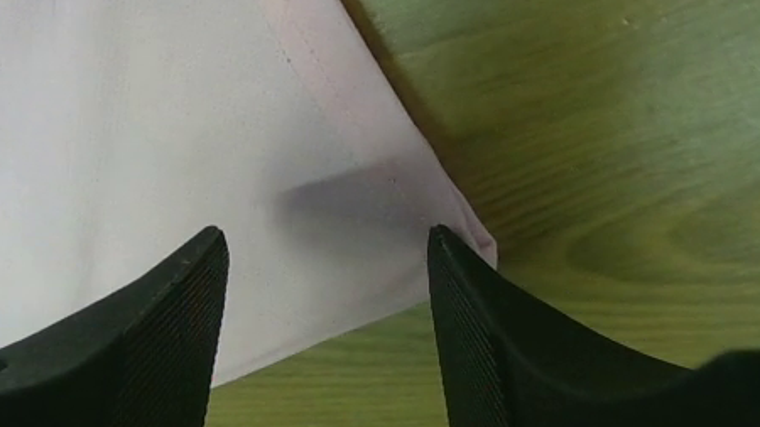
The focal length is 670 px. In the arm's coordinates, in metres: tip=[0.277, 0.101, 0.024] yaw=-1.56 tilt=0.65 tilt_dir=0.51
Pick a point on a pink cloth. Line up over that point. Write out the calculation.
Pink cloth: pixel (85, 51)
Where the gripper would land: (343, 222)
Offset right in the picture ≈ -0.069 m
Offset up in the picture ≈ 0.039 m
Picture right, in the arm's axes = (cos(yaw), sin(yaw)) = (cos(-1.56), sin(-1.56)) = (0.011, -1.000)
Picture up, in the arm's axes = (-sin(yaw), cos(yaw)) = (1.000, 0.011)
Move = offset right × picture right + offset up × picture up = -0.069 × (0.011, -1.000) + 0.039 × (1.000, 0.011) = (0.038, 0.069) m
Target = tip + move = (0.277, 0.101) + (0.038, 0.069) = (0.315, 0.170) m
Distance to move = √(0.038² + 0.069²) = 0.079 m
Lined up already (within 0.02 m)? 0.079 ≥ 0.02, so no
